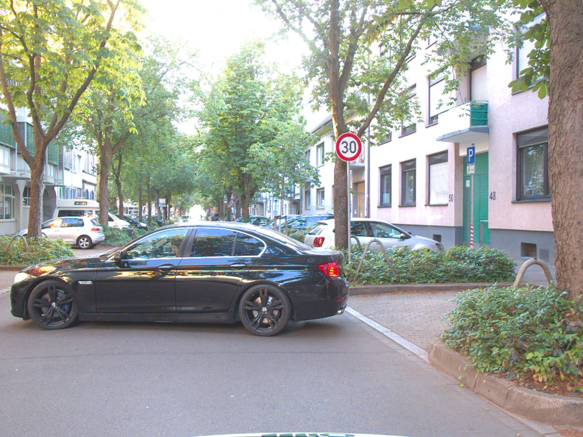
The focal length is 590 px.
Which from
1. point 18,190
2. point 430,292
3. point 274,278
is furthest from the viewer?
point 18,190

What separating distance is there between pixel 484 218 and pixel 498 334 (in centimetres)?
1510

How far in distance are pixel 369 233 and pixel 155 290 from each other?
8.68 m

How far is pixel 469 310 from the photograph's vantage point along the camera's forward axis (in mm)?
6060

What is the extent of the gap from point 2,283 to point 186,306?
7.89 metres

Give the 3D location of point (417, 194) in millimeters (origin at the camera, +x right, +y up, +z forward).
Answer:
(5298, 951, 24826)

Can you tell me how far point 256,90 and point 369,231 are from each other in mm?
22457

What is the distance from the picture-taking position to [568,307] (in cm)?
517

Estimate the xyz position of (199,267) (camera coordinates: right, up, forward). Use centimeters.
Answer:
(-121, -61, 771)

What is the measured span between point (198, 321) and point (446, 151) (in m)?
16.7

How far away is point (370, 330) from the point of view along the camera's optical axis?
8281 millimetres

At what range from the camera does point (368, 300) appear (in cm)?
1101

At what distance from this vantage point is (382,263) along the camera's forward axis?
507 inches

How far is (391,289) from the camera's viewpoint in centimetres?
1184

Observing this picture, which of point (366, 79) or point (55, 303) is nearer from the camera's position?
point (55, 303)

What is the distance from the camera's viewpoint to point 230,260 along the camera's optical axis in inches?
302

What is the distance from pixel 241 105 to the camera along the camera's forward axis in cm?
3557

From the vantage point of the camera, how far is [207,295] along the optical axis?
25.2 ft

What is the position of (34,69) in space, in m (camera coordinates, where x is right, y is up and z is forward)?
(-7.02, 3.87, 15.86)

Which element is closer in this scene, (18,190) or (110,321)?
(110,321)

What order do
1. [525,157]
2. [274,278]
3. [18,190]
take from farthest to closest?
[18,190] → [525,157] → [274,278]

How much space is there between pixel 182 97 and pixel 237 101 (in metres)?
6.15

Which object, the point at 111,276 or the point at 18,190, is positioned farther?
the point at 18,190
